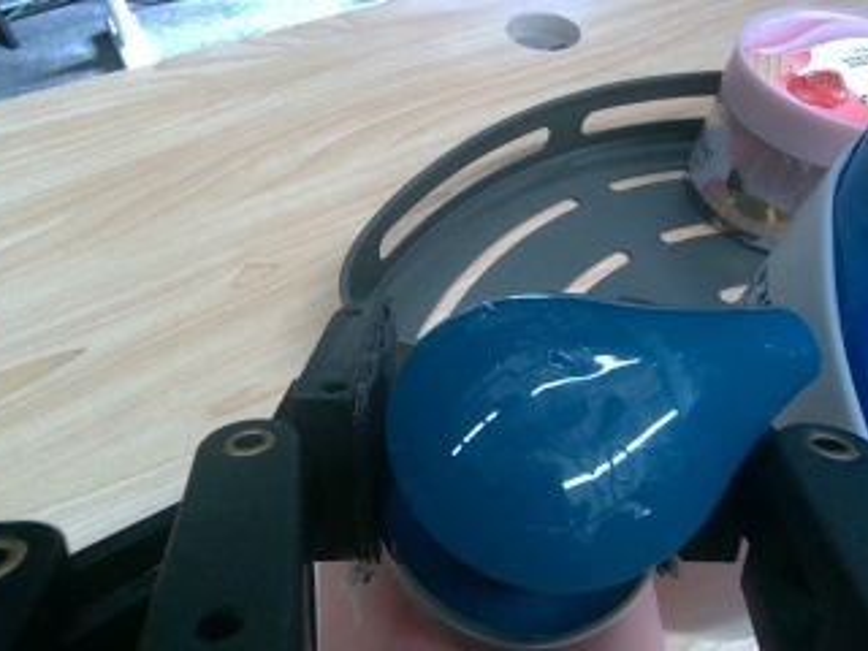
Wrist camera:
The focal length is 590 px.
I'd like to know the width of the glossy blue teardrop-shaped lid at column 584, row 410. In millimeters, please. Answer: Maybe 46mm.
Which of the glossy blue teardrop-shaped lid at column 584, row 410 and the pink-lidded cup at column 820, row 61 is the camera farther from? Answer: The pink-lidded cup lies farther out.
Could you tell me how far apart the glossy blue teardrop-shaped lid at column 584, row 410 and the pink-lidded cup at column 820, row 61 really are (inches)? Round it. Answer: About 10in, straight-line.
